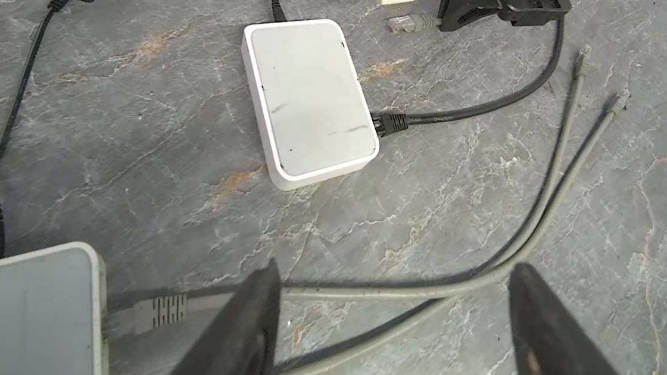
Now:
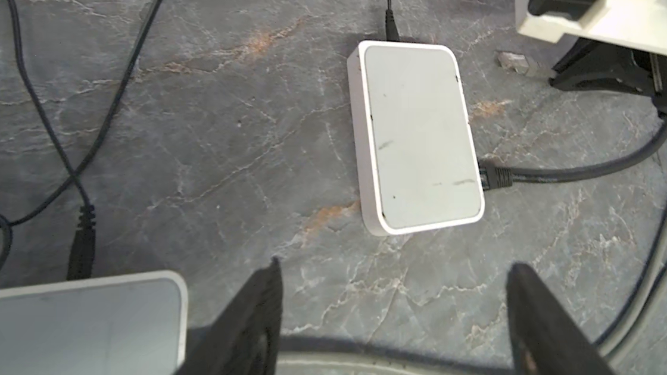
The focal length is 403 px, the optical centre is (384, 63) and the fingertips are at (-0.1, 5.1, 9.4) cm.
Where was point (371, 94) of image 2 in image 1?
[260, 68]
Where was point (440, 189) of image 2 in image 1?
[335, 137]
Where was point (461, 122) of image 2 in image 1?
[349, 80]
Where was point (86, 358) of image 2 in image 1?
[2, 325]
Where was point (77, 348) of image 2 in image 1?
out of view
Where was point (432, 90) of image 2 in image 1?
[319, 57]
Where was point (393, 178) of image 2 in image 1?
[288, 134]
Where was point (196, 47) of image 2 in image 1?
[90, 57]
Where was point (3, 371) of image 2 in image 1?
out of view
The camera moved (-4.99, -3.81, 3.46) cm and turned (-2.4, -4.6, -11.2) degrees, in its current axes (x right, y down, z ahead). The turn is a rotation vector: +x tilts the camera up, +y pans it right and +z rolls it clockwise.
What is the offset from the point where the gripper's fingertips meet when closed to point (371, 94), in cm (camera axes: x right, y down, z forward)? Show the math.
Match in image 1: (260, 68)
Lens distortion: small
Without the rotation = (260, 68) rotated by (2.4, 4.6, 11.2) degrees = (297, 31)
Shift in x = 297 - 371 = -74 px
Pixels from centre = 297 - 384 = -87 px
Depth = (focal length * move right - pixels from centre * move ahead) / shift = (403 * (-4.99) - (-87) * 3.46) / (-74) = (-2010.97 - (-301.02)) / (-74) = -1709.95 / (-74) = 23.1 cm
Right of the camera = (x - centre x) * depth / focal length = (371 - 384) * 23.1 / 403 = -0.7 cm
Down from the camera = (y - centre y) * depth / focal length = (94 - 63) * 23.1 / 403 = 1.8 cm
Offset = (right, down, depth) - fingertips = (-0.7, 1.8, 23.1) - (-0.1, 5.1, 9.4) = (-0.6, -3.3, 13.7) cm
If I closed now, would that point be between the fingertips? no
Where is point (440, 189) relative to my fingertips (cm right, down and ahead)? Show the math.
Match in image 1: (335, 137)
Lens distortion: small
Without the rotation = (335, 137) rotated by (2.4, 4.6, 11.2) degrees = (356, 112)
Shift in x = 356 - 440 = -84 px
Pixels from centre = 356 - 384 = -28 px
Depth = (focal length * move right - pixels from centre * move ahead) / shift = (403 * (-4.99) - (-28) * 3.46) / (-84) = (-2010.97 - (-96.88)) / (-84) = -1914.09 / (-84) = 22.8 cm
Right of the camera ≈ 3.1 cm
Down from the camera ≈ 6.7 cm
Offset = (right, down, depth) - fingertips = (3.1, 6.7, 22.8) - (-0.1, 5.1, 9.4) = (3.2, 1.6, 13.4) cm
If I closed now, would that point be between the fingertips? no
